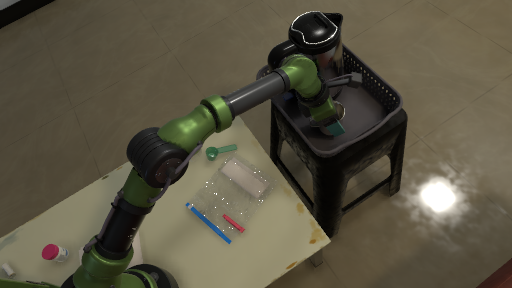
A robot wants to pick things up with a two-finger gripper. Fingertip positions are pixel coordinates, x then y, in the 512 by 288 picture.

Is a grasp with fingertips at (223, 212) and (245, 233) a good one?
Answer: Yes

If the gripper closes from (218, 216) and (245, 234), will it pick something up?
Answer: No

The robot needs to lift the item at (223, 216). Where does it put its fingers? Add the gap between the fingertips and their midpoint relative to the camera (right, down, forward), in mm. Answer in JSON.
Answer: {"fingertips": [[221, 213], [246, 233]], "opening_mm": 88, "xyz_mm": [-57, 203, 840]}

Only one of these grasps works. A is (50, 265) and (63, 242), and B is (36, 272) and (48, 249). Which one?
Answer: A

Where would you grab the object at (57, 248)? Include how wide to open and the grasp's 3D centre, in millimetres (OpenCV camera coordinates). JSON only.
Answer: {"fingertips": [[51, 265], [62, 242]], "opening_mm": 59, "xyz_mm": [-521, 288, 858]}

